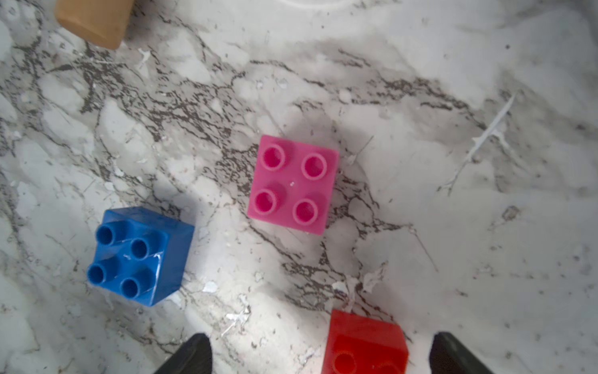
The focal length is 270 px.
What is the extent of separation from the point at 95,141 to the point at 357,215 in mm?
135

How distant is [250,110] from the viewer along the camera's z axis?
0.128 meters

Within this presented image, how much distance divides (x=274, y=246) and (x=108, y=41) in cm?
10.9

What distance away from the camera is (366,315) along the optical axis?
0.393 feet

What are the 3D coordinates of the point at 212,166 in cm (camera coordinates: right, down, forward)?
(-4.1, -0.9, 13.2)

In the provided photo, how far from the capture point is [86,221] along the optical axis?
0.144 metres

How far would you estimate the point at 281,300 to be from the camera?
12.6 centimetres

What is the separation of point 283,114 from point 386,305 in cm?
9.3

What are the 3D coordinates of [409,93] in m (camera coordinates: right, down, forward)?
(0.048, -0.038, 0.116)

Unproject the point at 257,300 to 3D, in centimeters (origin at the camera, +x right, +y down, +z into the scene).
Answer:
(-1.9, 5.1, 12.9)

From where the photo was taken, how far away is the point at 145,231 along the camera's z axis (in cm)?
11.8

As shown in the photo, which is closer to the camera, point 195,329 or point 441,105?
point 441,105

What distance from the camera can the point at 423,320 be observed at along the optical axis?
11.5 centimetres

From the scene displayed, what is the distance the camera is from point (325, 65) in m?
0.122

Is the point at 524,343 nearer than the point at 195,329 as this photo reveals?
Yes

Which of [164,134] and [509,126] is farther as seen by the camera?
[164,134]

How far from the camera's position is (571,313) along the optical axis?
0.343 ft

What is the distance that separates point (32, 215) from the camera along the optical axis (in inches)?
5.89

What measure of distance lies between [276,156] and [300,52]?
0.050 m

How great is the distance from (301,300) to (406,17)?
12.6 cm

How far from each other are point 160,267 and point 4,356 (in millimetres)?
122
